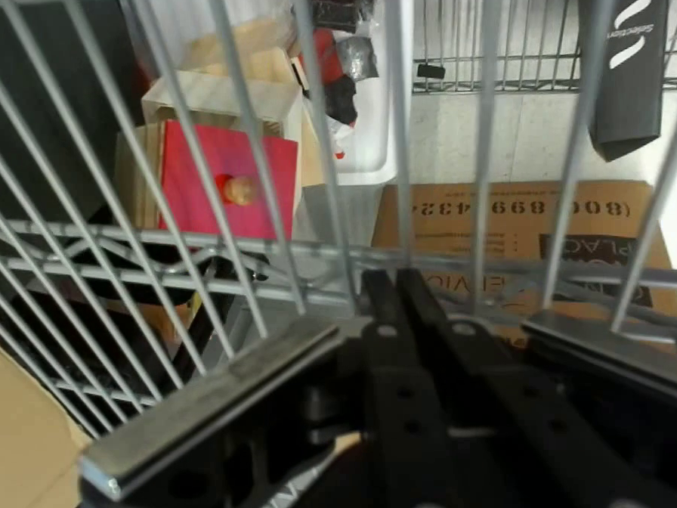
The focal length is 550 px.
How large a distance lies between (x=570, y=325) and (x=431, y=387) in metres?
0.046

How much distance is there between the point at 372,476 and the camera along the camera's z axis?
0.086m

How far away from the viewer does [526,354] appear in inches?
5.05

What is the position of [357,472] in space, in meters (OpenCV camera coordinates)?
(0.003, 0.035, 0.088)

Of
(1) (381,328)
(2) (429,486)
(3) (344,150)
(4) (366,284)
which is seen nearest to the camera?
(2) (429,486)

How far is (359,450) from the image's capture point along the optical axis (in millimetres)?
94

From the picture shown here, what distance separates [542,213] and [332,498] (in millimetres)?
910

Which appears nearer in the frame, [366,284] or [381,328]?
[381,328]

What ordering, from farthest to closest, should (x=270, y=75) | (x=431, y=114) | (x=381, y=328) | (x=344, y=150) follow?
1. (x=431, y=114)
2. (x=344, y=150)
3. (x=270, y=75)
4. (x=381, y=328)

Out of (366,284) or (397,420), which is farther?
(366,284)

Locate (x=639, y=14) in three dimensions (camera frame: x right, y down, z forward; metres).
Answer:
(0.269, -0.215, 0.516)

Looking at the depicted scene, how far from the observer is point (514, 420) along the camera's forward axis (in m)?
0.092

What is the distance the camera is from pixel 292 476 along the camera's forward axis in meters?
0.116

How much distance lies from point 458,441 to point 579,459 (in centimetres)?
2.1

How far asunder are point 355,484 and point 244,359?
0.129 feet

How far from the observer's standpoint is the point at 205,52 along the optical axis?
55.5 centimetres

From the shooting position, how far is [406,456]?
0.081 meters

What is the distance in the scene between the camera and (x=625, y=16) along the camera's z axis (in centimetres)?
51.9

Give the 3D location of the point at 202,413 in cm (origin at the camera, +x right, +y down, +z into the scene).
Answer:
(-2.4, 2.8, 9.7)

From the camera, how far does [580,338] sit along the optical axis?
125 millimetres

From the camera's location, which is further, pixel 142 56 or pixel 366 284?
pixel 142 56

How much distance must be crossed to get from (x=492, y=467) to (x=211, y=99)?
0.415 metres

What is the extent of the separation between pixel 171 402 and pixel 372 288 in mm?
75
